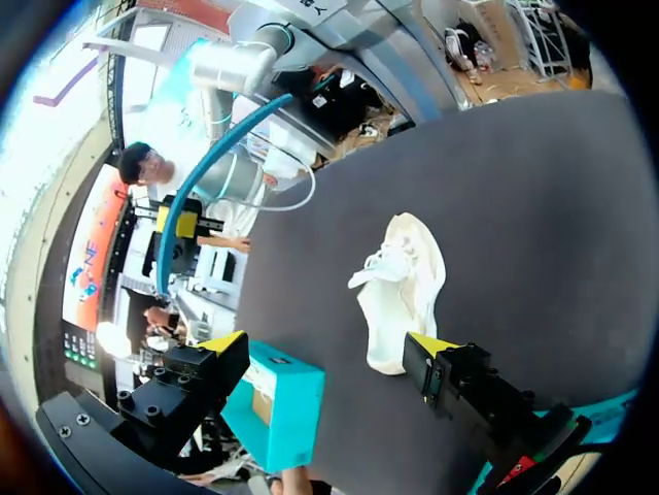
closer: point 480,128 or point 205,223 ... Point 205,223.
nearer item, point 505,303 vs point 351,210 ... Point 505,303.
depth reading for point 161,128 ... 1034 millimeters.
